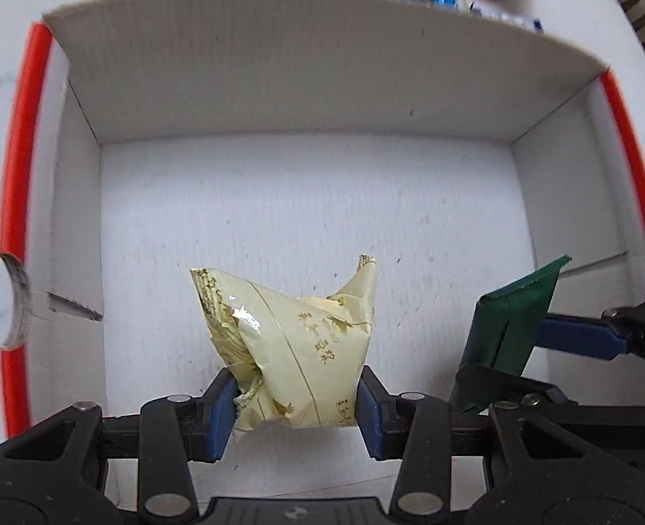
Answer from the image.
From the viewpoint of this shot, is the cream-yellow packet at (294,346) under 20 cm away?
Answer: yes
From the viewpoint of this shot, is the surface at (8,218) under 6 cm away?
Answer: no
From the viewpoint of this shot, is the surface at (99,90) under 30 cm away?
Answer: yes
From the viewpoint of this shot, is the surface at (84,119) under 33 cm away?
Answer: yes
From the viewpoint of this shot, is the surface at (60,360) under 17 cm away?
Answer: yes
